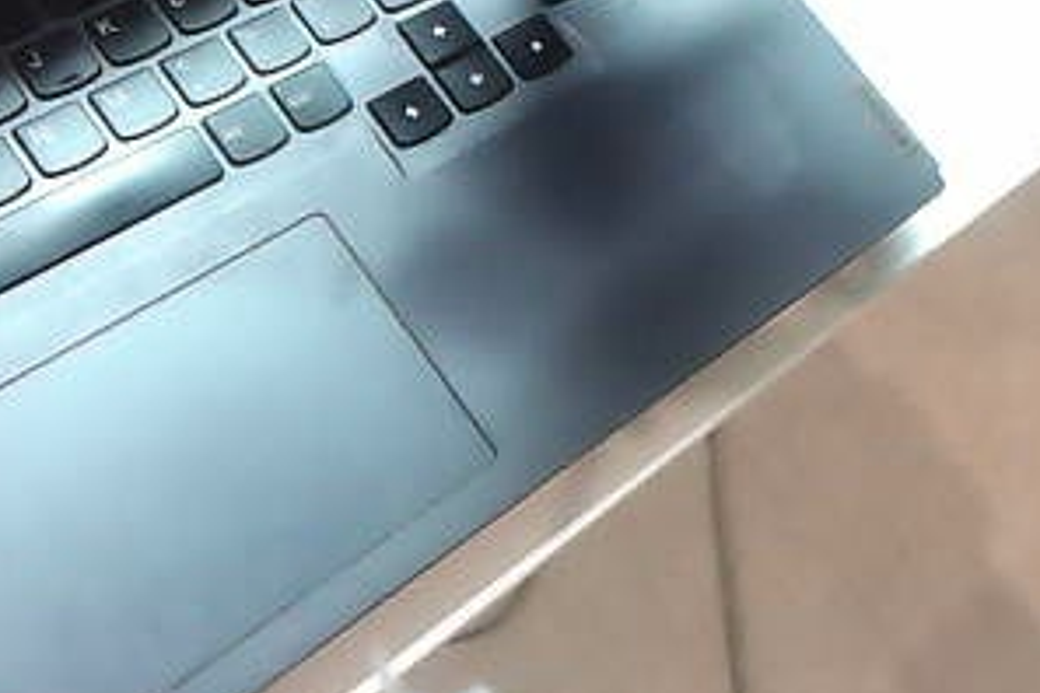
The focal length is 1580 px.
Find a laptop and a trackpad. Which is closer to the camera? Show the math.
Laptop: pixel (127, 155), depth ≈ 38.2 cm
Trackpad: pixel (120, 512), depth ≈ 34.4 cm
Depths: 34.4 < 38.2
Closer: trackpad
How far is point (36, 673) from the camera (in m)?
0.325
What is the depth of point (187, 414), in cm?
35.8
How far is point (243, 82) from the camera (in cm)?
40.1
